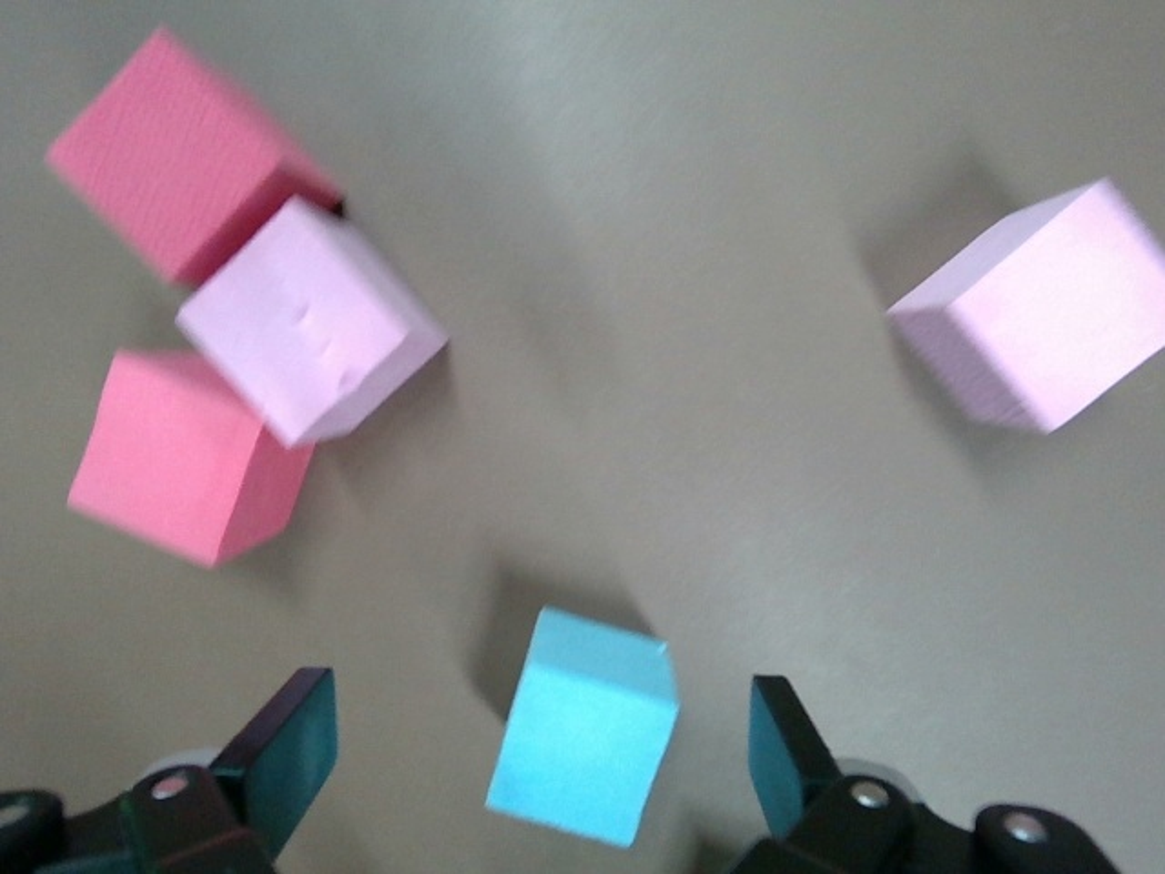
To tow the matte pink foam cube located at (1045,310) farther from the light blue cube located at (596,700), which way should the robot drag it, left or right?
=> right
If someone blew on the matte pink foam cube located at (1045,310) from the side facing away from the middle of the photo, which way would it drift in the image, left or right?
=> left
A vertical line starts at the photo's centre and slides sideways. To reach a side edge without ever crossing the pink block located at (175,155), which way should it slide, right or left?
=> right
